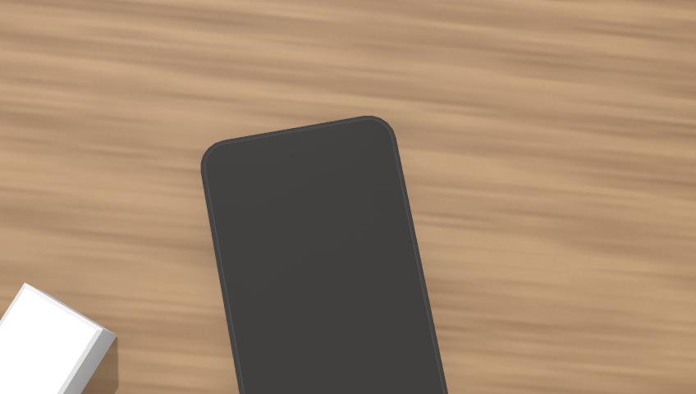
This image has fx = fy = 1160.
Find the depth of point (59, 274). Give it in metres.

0.423

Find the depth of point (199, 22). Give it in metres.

0.443

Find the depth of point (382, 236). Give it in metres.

0.424

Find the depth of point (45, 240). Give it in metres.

0.425

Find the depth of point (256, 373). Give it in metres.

0.413

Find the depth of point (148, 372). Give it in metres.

0.419

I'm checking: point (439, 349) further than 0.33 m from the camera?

yes

